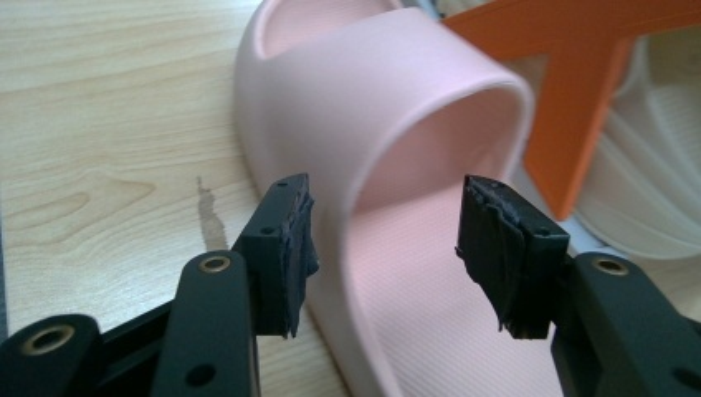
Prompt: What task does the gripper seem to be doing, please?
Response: Reaching to grasp a slipper.

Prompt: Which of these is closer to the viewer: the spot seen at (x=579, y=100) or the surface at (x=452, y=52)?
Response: Between the spot seen at (x=579, y=100) and the surface at (x=452, y=52), the one closer to the camera is the surface at (x=452, y=52).

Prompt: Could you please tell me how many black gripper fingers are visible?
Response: There are two black gripper fingers visible.

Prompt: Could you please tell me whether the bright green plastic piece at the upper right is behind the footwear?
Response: It's orange, not green, and partly behind it.

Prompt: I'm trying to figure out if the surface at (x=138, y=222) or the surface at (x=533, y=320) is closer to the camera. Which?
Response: Of the two, the surface at (x=138, y=222) and the surface at (x=533, y=320), the one nearest the camera is the surface at (x=533, y=320).

